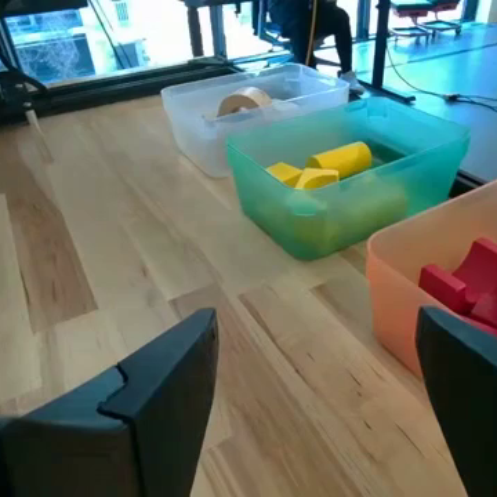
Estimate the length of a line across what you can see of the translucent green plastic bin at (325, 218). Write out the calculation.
Real size ≈ 19.8 cm
Edges: (240, 205), (468, 143)
Size in pixels = √((468 − 240)² + (205 − 143)²) = 236 px
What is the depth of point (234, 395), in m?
0.259
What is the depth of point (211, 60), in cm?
78.4
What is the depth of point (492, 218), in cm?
32.0
